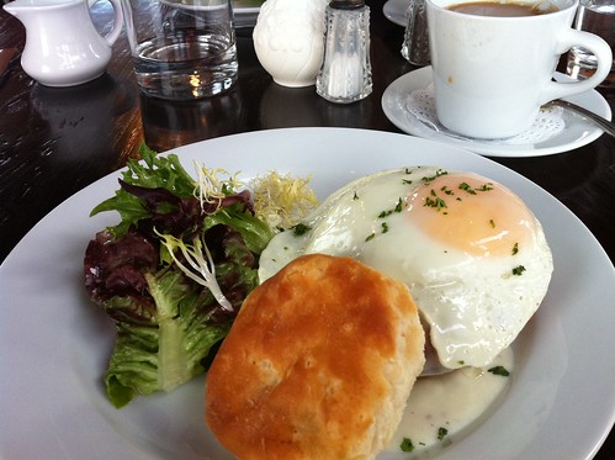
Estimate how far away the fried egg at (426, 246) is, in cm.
25.8
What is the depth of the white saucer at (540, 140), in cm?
39.5
